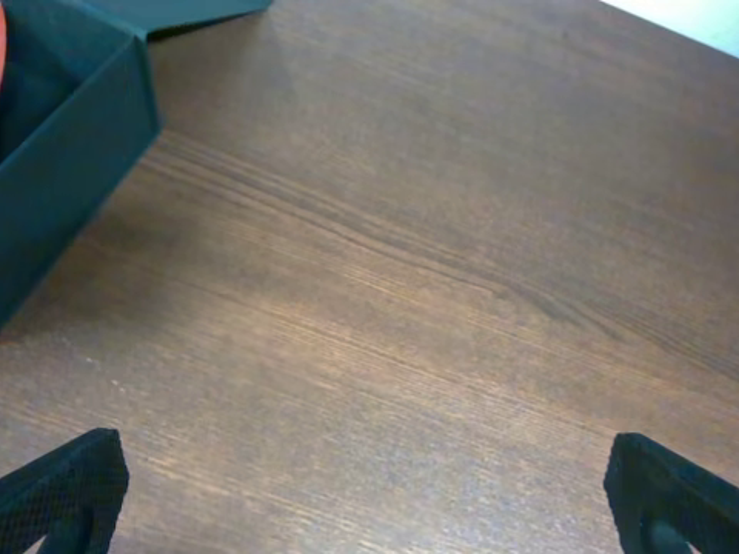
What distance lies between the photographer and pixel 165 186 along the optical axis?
0.34m

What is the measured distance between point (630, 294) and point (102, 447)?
40.0 cm

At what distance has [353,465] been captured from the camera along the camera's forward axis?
0.959ft

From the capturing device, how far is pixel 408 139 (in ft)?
1.35

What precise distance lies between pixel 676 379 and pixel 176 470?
350mm

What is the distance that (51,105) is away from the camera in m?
0.34

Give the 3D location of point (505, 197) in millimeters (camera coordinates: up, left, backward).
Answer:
(65, -111, -408)

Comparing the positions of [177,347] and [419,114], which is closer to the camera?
[177,347]

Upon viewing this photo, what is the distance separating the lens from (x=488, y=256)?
0.38 meters

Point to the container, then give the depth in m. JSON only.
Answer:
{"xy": [33, 202], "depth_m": 0.260}

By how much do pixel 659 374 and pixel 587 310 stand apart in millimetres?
69

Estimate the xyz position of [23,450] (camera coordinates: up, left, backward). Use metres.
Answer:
(-0.091, 0.181, -0.257)

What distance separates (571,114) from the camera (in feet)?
1.55

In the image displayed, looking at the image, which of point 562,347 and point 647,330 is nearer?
point 562,347

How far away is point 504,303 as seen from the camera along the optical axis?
0.36 m

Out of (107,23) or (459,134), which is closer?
(107,23)

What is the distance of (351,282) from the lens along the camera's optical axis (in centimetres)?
34.3

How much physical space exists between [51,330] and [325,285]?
0.17 meters
